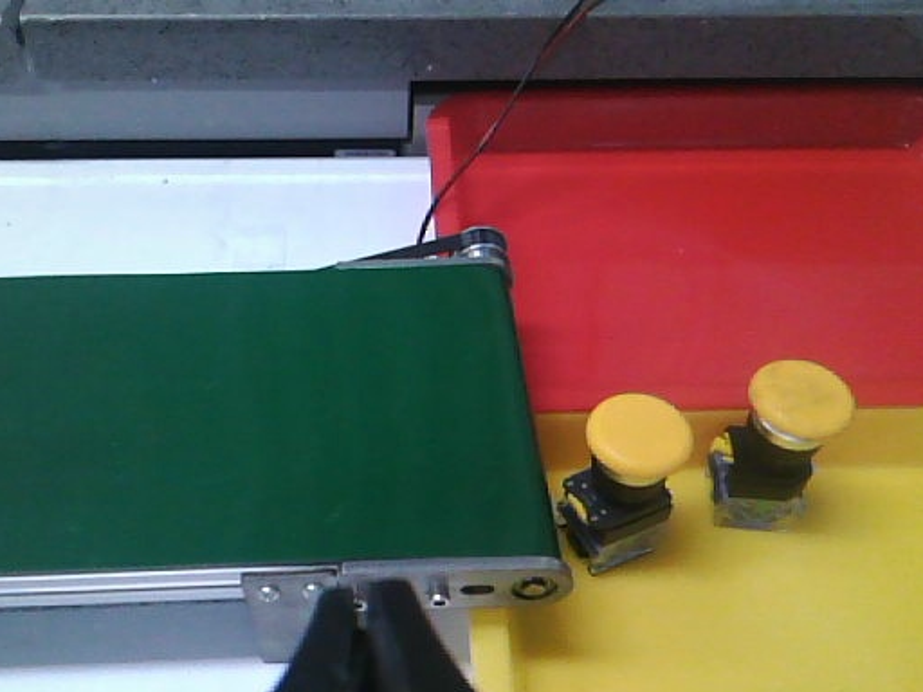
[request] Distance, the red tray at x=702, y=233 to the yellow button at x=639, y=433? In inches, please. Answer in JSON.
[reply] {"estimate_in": 9.2}
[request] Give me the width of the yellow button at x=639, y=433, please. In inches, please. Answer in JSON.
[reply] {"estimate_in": 1.4}
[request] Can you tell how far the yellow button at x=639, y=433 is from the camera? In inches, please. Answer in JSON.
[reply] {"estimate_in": 12.8}
